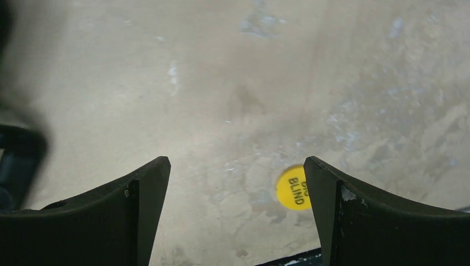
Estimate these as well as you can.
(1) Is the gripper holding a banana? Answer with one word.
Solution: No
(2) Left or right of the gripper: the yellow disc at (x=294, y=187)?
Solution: Should be right.
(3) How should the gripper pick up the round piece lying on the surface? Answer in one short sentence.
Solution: Close the fingers gently on opposite edges of the round piece, keeping them low to the surface.
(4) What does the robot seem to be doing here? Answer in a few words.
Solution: Possibly reaching for a yellow disc
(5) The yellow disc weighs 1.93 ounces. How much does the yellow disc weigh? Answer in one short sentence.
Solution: The yellow disc weighs 1.93 ounces.
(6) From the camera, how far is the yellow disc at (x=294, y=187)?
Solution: Approximately 24.1 cm.
